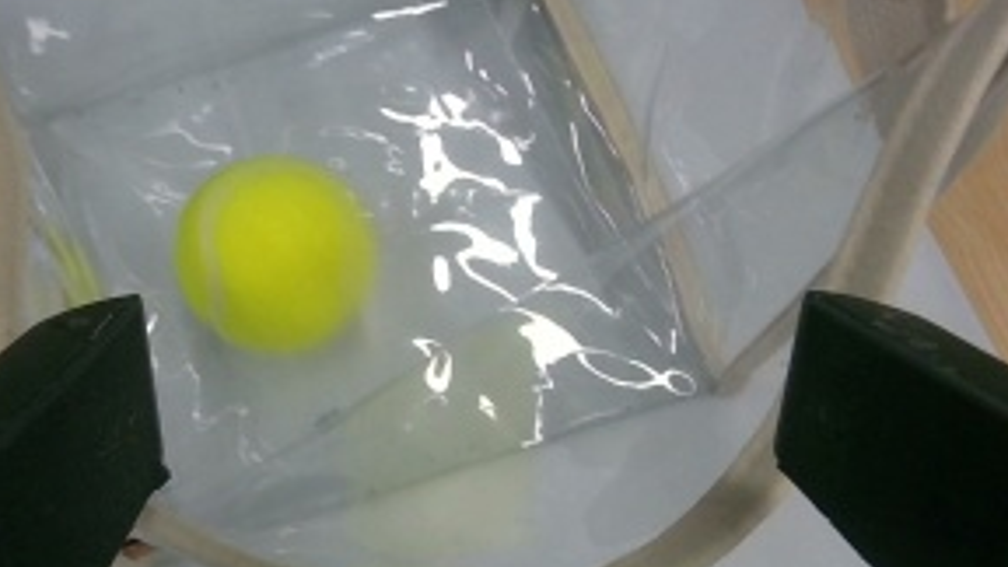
Input: Measure the width of the tennis ball at (274, 239) from the image. No need to be exact.
Output: 76 millimeters
Input: For the tennis ball at (274, 239) and the bag at (642, 127), whose distance to the camera is larger?
Output: the bag
